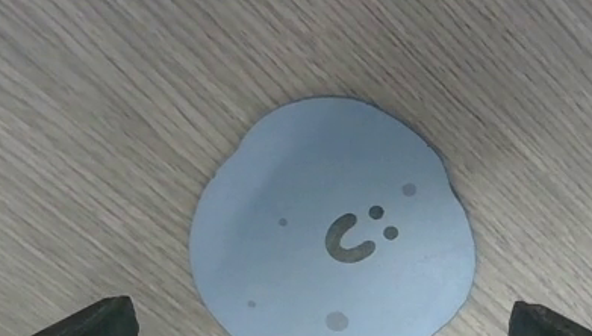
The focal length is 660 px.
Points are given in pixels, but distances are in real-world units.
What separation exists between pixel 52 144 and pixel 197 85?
47 mm

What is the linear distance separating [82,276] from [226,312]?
0.152ft

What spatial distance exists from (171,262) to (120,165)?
0.03 metres

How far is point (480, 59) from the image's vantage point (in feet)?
0.56

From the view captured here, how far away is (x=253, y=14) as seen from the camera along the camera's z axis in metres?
0.17

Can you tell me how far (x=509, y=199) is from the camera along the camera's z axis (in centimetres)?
18.1

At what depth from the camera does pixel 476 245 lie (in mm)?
187

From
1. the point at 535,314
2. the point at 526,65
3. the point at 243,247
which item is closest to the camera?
the point at 535,314

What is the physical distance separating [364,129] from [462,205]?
36 millimetres

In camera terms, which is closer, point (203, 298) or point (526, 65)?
point (526, 65)

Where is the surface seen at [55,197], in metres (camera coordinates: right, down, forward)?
(-0.071, 0.009, 0.198)

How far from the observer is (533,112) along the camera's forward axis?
0.568 feet

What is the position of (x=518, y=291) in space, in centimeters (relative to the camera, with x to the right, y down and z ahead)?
(6.7, 3.7, 18.9)

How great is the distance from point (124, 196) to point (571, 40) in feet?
0.43

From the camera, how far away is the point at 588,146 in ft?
0.57

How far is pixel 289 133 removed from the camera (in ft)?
0.59

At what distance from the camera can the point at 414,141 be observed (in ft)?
0.58

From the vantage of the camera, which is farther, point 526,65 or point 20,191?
point 20,191

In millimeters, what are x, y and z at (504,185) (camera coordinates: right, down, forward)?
(58, 5, 180)

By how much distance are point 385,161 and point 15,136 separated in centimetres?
10.6

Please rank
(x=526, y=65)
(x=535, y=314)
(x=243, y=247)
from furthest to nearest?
(x=243, y=247) → (x=526, y=65) → (x=535, y=314)

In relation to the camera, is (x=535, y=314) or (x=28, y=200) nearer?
(x=535, y=314)

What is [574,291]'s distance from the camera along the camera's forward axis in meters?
0.19
